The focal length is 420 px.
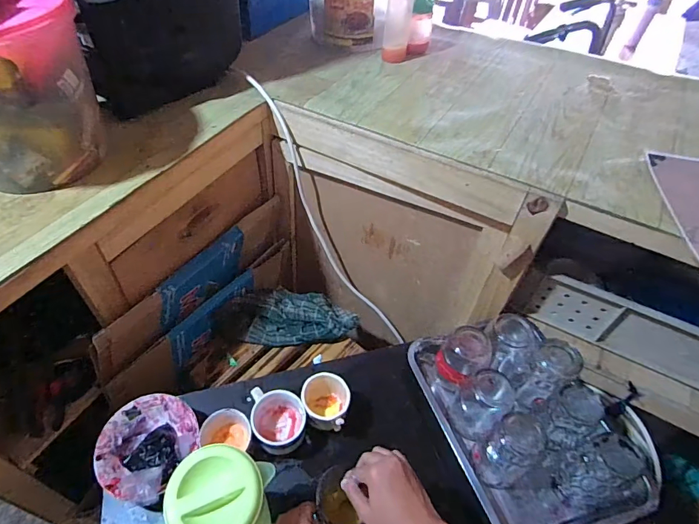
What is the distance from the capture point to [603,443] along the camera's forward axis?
24.99 inches

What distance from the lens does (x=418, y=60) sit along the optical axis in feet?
3.34

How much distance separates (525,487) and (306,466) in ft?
1.14

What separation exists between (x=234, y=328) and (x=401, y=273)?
0.41m

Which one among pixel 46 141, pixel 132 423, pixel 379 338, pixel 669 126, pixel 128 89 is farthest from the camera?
pixel 379 338

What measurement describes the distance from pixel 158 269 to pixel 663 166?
0.90 m

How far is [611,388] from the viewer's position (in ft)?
2.98

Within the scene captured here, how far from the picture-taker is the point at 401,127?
79.9 cm

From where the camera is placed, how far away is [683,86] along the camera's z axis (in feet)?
3.17

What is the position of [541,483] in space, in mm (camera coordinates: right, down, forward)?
(298, 351, 712)

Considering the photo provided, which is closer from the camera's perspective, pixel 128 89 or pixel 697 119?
pixel 128 89

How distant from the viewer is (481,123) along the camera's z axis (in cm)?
83.9

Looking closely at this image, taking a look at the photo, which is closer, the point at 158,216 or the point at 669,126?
the point at 158,216

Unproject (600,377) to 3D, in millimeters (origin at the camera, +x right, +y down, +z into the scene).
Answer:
(496, 231, 916)

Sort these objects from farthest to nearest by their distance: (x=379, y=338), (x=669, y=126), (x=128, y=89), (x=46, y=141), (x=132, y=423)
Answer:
(x=379, y=338) > (x=669, y=126) > (x=128, y=89) > (x=132, y=423) > (x=46, y=141)

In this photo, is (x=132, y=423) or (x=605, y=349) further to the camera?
(x=605, y=349)

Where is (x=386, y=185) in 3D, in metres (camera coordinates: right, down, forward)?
(0.069, -0.154, 0.863)

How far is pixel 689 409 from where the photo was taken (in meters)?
0.87

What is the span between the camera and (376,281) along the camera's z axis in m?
1.08

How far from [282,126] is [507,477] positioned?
0.74m

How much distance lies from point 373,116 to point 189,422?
0.65m

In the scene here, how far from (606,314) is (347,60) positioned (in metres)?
0.77

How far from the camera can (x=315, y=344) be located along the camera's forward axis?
96.8 centimetres
